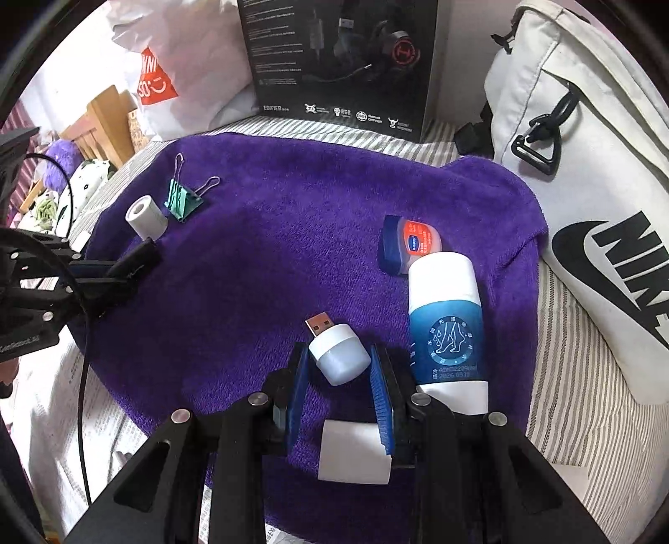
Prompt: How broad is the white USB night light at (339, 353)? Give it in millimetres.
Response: Approximately 21 millimetres

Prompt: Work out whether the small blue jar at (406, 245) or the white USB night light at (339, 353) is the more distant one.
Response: The small blue jar

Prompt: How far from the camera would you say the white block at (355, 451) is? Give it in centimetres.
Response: Approximately 8.3 centimetres

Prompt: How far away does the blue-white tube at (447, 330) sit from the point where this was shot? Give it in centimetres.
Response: Approximately 9.7 centimetres

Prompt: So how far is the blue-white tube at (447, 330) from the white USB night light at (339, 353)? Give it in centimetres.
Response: Approximately 4.6 centimetres

